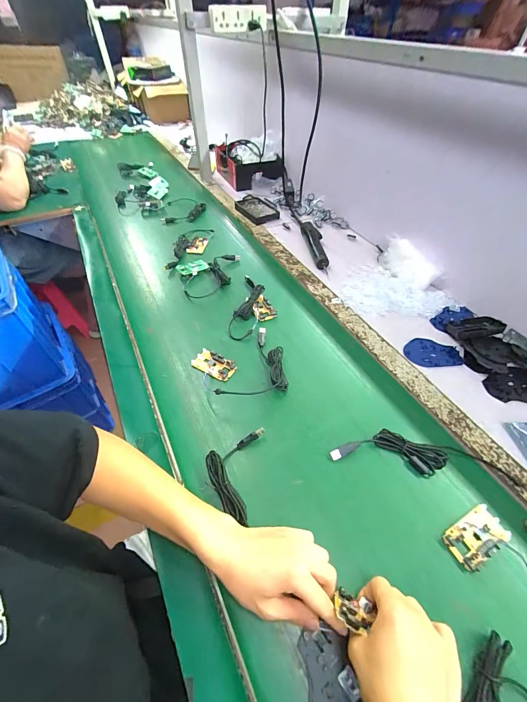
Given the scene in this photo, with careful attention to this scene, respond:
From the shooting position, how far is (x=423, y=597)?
0.350 metres

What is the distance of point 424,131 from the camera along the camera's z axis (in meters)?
0.792

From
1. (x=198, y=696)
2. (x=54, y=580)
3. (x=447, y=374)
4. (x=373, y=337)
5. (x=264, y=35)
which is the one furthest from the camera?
(x=264, y=35)

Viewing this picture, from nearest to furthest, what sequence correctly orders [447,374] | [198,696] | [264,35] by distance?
[198,696] → [447,374] → [264,35]

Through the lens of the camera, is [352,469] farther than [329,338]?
No

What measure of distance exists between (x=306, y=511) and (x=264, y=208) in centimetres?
92.2

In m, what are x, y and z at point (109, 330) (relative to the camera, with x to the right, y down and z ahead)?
(-0.328, -0.043, 0.627)

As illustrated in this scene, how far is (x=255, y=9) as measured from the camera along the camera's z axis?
1.004 meters

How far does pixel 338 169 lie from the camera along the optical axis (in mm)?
1099

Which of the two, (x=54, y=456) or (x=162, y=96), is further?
(x=162, y=96)

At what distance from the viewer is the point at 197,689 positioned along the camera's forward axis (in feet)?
0.957

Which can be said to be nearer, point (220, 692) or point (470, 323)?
point (220, 692)

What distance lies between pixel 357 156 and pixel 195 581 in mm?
1240

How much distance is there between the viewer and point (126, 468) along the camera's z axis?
35.8cm

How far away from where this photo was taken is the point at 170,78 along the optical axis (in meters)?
2.027

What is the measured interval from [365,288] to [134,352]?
54.5 centimetres

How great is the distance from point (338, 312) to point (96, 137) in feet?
6.830

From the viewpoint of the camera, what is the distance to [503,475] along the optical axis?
44.0cm

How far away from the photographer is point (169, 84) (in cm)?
197.4

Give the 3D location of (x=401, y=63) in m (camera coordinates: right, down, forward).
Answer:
(0.320, -0.668, 0.684)

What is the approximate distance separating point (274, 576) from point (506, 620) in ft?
0.888

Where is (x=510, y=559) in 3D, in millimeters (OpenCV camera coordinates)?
(304, 256, 362)

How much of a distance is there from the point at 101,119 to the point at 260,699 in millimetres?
2607
